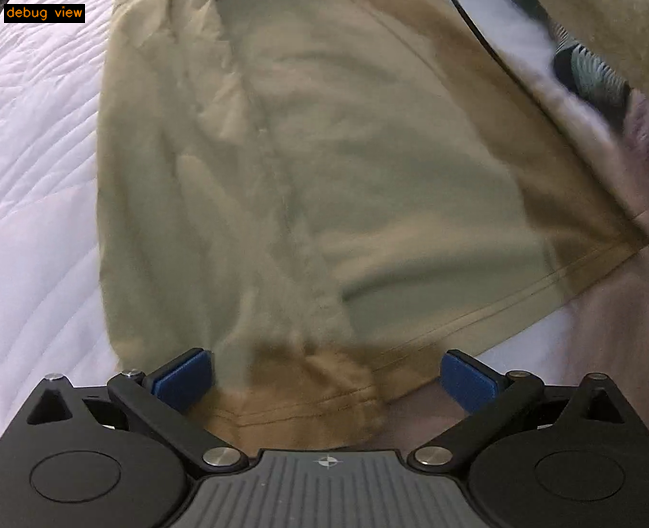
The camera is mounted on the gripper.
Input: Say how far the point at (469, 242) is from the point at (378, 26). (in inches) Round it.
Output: Around 8 inches, point to point.
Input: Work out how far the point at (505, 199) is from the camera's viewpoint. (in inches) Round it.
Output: About 7 inches from the camera.
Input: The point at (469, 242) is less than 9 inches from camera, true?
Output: Yes.
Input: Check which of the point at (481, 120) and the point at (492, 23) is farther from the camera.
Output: It's the point at (492, 23).
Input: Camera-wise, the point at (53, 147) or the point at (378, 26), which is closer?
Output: The point at (53, 147) is nearer.
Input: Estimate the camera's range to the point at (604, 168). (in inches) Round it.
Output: It's roughly 9 inches from the lens.
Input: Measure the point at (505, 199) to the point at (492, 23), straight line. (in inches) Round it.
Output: Around 10 inches, point to point.
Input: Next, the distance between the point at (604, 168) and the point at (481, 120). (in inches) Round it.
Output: It's about 5 inches.
